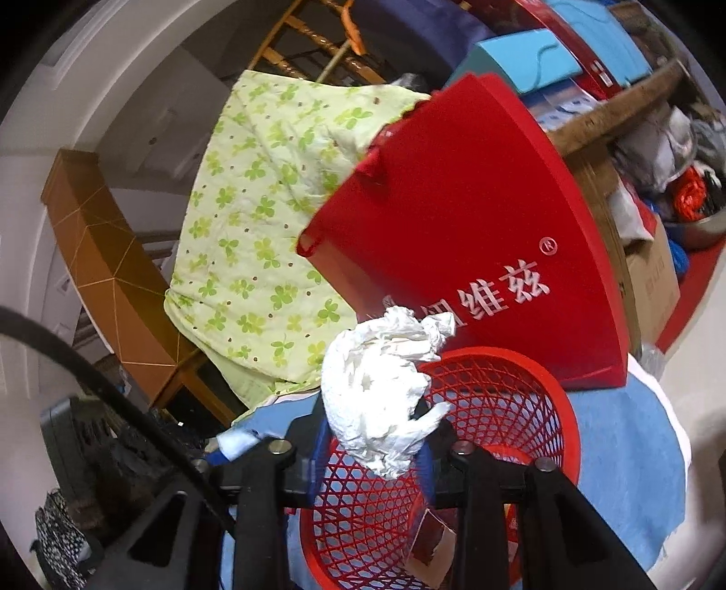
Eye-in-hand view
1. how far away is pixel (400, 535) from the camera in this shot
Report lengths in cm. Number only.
24.4
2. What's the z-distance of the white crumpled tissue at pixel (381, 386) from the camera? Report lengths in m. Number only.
0.103
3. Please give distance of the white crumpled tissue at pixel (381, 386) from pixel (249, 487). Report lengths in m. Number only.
0.060
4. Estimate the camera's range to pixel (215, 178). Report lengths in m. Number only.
1.093
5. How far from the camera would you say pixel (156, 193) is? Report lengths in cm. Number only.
232.9
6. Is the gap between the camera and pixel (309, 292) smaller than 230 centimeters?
yes
